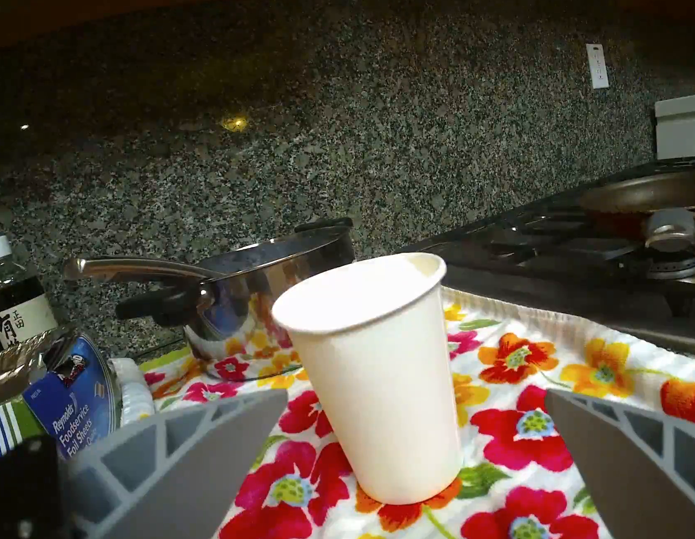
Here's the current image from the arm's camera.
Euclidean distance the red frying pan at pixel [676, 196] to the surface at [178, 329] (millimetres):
699
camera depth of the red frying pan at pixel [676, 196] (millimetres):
426
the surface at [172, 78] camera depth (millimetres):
559
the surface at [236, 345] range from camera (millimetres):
369
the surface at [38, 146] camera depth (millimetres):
503
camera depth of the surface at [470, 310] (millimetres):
385
